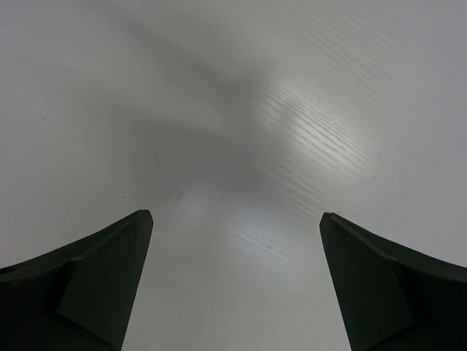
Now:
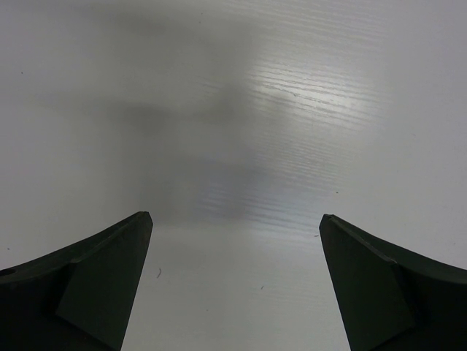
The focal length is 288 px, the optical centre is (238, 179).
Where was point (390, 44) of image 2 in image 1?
out of view
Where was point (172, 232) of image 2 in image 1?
[210, 160]
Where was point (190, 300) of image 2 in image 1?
[195, 237]
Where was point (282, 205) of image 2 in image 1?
[321, 171]
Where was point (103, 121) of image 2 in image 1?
[195, 27]
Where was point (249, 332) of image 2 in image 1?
[237, 291]
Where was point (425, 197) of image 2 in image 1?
[447, 211]
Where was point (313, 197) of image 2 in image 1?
[352, 174]
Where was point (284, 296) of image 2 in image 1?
[286, 264]
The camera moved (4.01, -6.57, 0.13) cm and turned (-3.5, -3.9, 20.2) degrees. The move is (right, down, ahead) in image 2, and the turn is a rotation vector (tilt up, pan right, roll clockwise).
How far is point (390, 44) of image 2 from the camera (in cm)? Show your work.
Same point in image 1: out of view, so can't triangulate
Estimated depth ≈ 18.7 cm
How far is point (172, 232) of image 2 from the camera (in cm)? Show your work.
Same point in image 1: (210, 160)
Lens distortion: small
With the camera's turn undone = (210, 160) rotated by (3.5, 3.9, -20.2) degrees = (221, 150)
Parallax in y = 150 − 232 = -82 px
Pixels from centre = 150 − 179 = -29 px
Depth = (focal length × move down − pixels from centre × move ahead) / parallax = (288 × (-6.57) − (-29) × 0.13) / (-82) = (-1892.16 − (-3.77)) / (-82) = -1888.39 / (-82) = 23.0 cm
